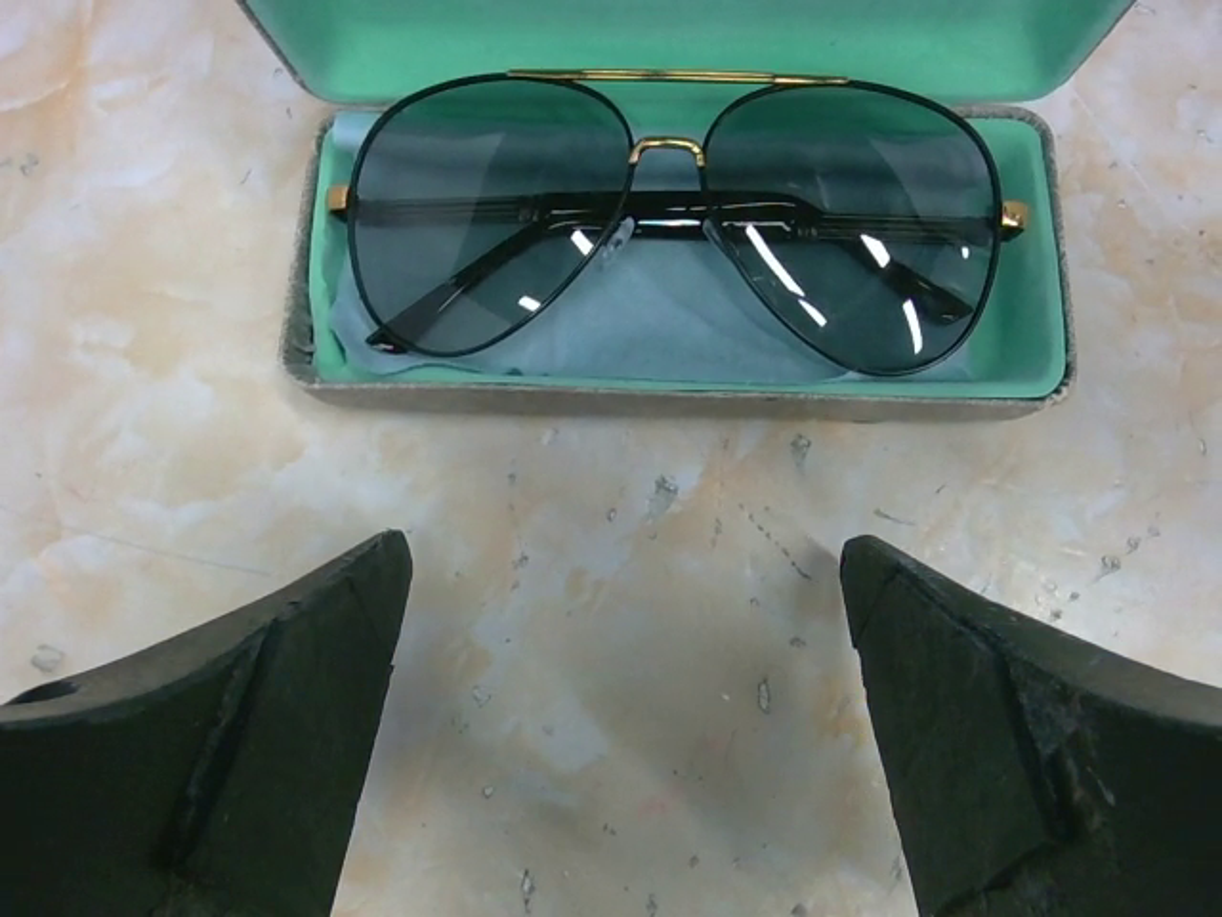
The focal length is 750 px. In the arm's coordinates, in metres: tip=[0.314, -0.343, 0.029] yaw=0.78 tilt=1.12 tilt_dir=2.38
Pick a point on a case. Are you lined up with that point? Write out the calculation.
Case: pixel (974, 56)
Going straight down, the gripper lands at: (629, 561)
Error right in the picture ≈ 0.074 m
Error up in the picture ≈ 0.097 m
Picture right, in the arm's axes = (cos(yaw), sin(yaw)) = (cos(0.78), sin(0.78)) = (0.711, 0.703)
Picture up, in the arm's axes = (-sin(yaw), cos(yaw)) = (-0.703, 0.711)
Move = error right × picture right + error up × picture up = 0.074 × (0.711, 0.703) + 0.097 × (-0.703, 0.711) = (-0.016, 0.121) m
Goal = tip + move = (0.314, -0.343) + (-0.016, 0.121) = (0.298, -0.222) m
Distance to move = √((-0.016)² + 0.121²) = 0.122 m
Lined up (within 0.02 m)? 0.122 ≥ 0.02, so no
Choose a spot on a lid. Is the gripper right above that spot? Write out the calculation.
Lid: pixel (354, 52)
Going straight down, the gripper lands at: (629, 561)
Error right in the picture ≈ -0.052 m
Error up in the picture ≈ 0.099 m
Picture right, in the arm's axes = (cos(yaw), sin(yaw)) = (cos(0.78), sin(0.78)) = (0.711, 0.703)
Picture up, in the arm's axes = (-sin(yaw), cos(yaw)) = (-0.703, 0.711)
Move = error right × picture right + error up × picture up = -0.052 × (0.711, 0.703) + 0.099 × (-0.703, 0.711) = (-0.107, 0.034) m
Goal = tip + move = (0.314, -0.343) + (-0.107, 0.034) = (0.207, -0.309) m
Distance to move = √((-0.107)² + 0.034²) = 0.112 m
Lined up (within 0.02 m)? 0.112 ≥ 0.02, so no
